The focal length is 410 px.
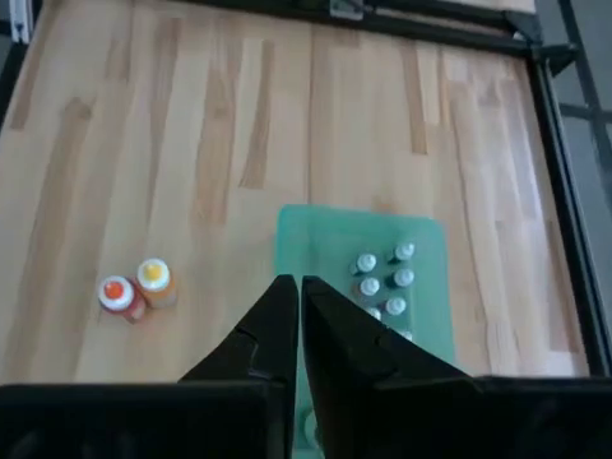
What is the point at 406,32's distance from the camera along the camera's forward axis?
2.116ft

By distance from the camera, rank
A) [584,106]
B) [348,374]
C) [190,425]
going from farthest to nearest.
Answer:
[584,106] > [348,374] > [190,425]

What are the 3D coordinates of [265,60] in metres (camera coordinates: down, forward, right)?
(-0.237, 0.577, -0.057)

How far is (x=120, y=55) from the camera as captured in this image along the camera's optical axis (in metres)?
0.53

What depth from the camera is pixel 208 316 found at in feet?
1.46

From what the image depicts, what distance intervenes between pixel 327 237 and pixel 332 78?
24.0cm

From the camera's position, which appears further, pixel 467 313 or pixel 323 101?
pixel 323 101

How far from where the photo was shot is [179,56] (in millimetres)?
546

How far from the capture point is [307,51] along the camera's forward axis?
1.965 feet

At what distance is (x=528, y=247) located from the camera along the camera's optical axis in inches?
22.51

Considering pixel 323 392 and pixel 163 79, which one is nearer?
pixel 323 392

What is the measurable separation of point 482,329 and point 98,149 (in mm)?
507

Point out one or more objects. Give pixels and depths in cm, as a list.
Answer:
- green tray (310, 236): 50.4 cm

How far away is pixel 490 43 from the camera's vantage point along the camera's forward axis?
673 mm

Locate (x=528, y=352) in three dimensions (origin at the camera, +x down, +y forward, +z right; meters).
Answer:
(0.147, 0.521, 0.264)

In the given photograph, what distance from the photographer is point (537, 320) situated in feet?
1.77

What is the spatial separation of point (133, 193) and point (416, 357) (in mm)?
461

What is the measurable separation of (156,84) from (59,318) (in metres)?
0.31
